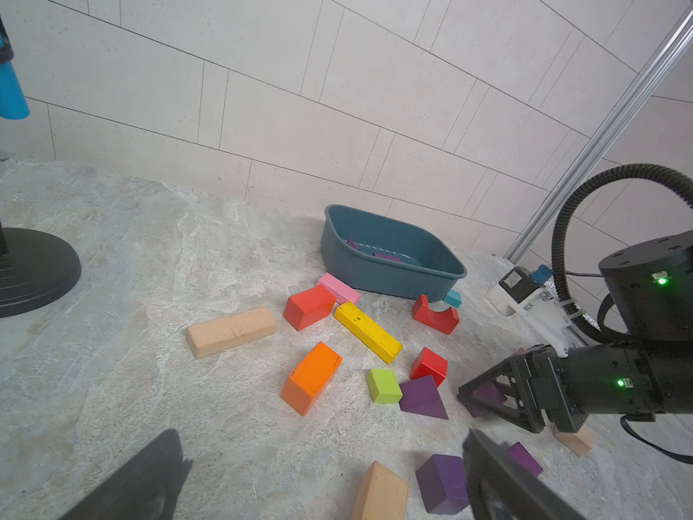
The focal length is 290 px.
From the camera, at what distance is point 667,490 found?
0.40 metres

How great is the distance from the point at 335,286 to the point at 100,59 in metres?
0.49

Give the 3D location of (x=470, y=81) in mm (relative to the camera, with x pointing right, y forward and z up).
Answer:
(267, 669, 365)

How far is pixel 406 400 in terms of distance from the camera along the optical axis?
32.3 centimetres

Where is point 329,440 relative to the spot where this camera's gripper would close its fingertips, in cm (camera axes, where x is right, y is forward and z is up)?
(-0.9, 16.5, -10.0)

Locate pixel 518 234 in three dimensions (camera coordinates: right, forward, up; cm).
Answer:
(56.9, 101.9, 7.8)

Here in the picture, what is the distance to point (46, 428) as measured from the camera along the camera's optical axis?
18.2 cm

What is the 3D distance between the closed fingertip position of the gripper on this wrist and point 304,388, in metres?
0.17

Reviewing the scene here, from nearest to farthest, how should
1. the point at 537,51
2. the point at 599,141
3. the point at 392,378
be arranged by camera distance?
the point at 392,378 → the point at 537,51 → the point at 599,141

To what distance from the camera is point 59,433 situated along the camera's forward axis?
0.18m

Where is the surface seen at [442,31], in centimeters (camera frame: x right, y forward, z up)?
(18.3, 59.4, 41.5)

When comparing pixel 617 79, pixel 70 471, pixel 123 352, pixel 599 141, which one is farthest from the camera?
pixel 599 141

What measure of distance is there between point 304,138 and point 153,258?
1.231 feet

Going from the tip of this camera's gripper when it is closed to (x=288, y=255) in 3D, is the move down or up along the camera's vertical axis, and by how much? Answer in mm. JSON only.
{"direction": "up", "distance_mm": 59}

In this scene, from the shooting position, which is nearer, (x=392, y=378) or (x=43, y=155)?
(x=392, y=378)

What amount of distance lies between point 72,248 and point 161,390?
19.3 centimetres

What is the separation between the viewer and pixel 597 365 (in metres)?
0.28

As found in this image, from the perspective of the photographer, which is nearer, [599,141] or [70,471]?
[70,471]

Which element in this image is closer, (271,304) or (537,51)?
(271,304)

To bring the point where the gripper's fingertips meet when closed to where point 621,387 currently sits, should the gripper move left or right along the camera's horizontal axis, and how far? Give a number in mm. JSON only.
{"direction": "right", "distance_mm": 240}

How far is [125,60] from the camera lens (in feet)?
1.46

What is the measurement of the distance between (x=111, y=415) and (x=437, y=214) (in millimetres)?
804

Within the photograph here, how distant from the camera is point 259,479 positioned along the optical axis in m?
0.21

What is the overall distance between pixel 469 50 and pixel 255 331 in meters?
0.68

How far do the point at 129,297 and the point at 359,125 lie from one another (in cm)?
52.3

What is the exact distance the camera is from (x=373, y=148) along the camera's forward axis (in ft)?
2.20

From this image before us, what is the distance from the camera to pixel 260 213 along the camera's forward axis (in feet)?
1.86
